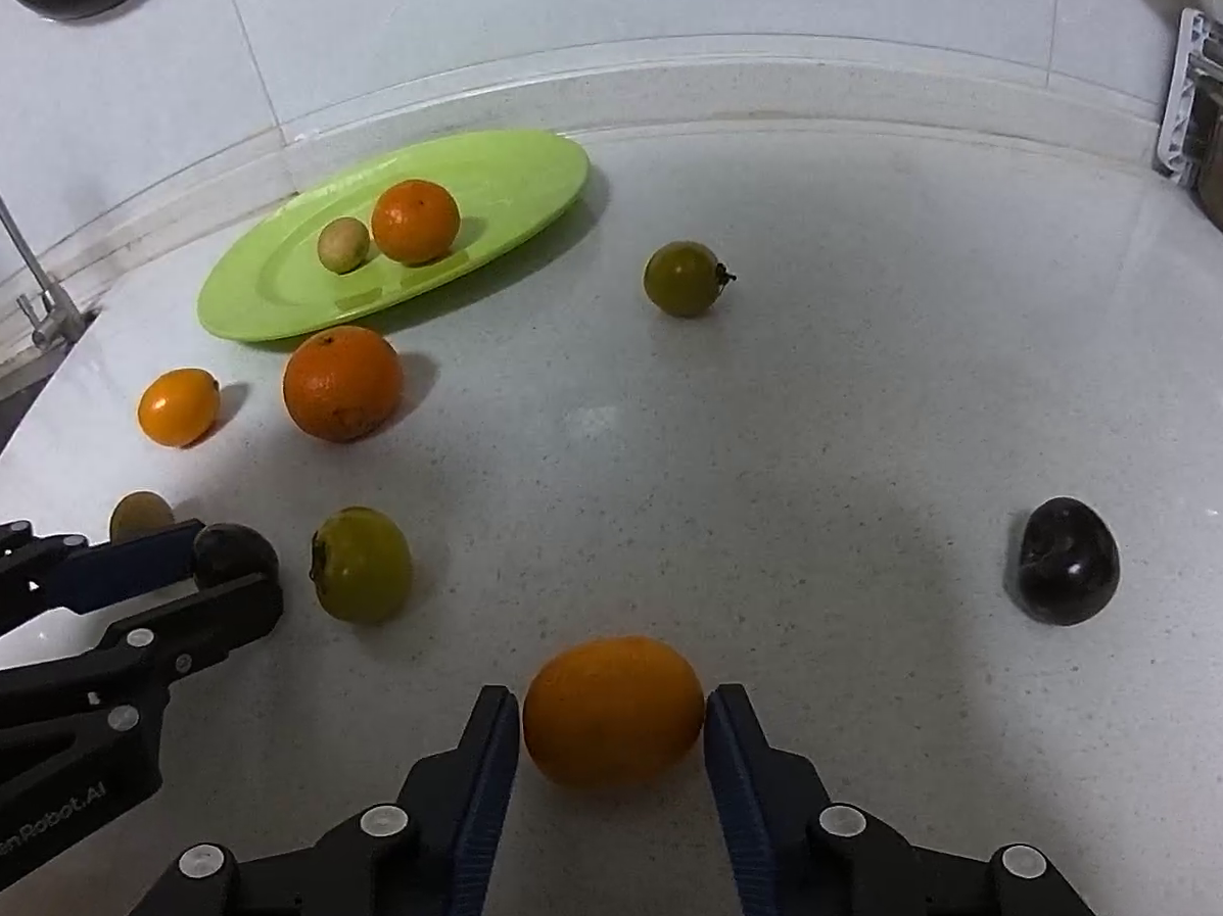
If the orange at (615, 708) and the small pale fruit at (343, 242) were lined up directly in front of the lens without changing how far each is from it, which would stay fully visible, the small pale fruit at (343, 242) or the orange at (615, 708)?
The orange
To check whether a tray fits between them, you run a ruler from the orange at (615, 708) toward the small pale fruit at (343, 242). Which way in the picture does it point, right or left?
Left
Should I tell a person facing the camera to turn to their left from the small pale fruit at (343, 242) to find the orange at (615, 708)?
Yes
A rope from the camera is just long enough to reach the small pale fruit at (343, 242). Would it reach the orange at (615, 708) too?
Yes
